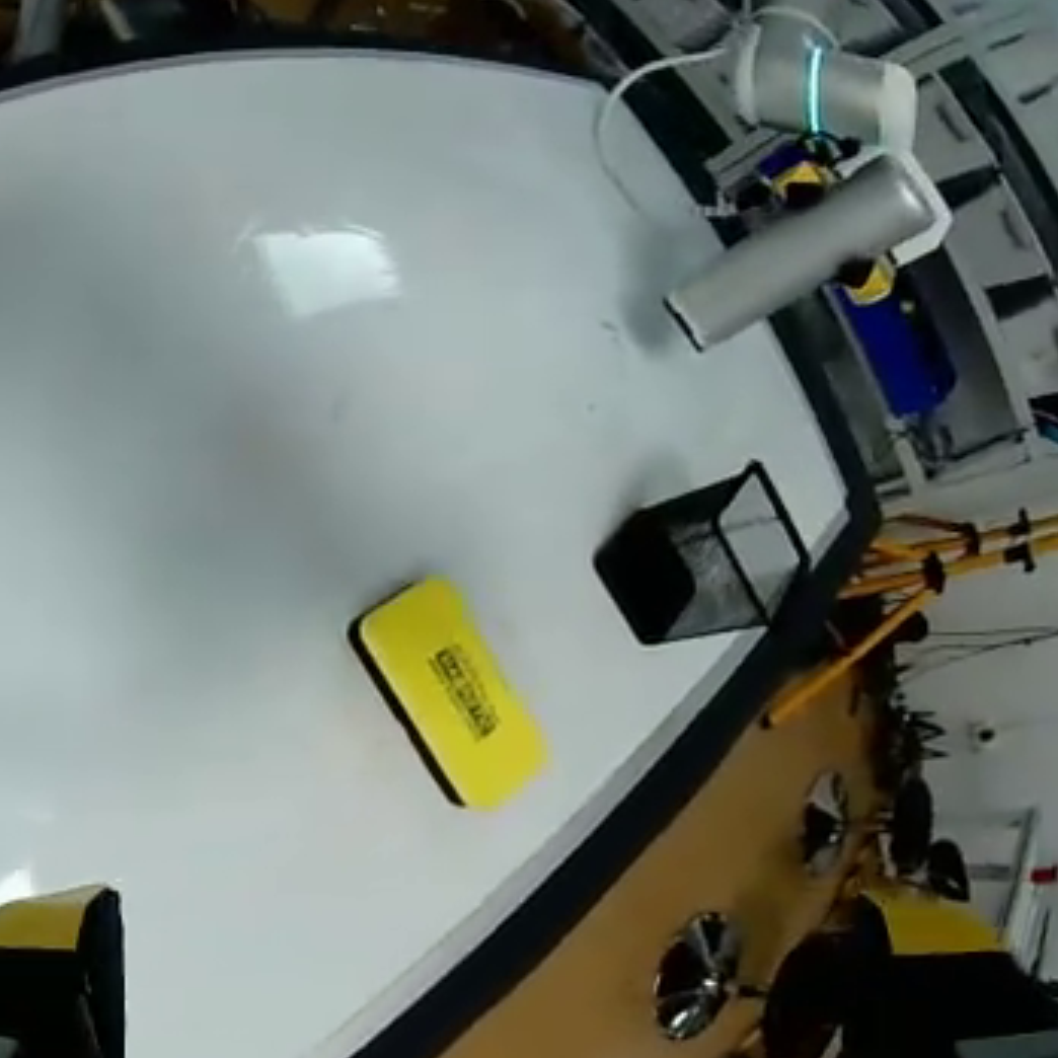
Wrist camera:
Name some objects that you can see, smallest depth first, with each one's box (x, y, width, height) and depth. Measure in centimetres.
- yellow whiteboard eraser: [350, 578, 197, 231], 29.3 cm
- black mesh pen holder: [593, 462, 219, 183], 32.3 cm

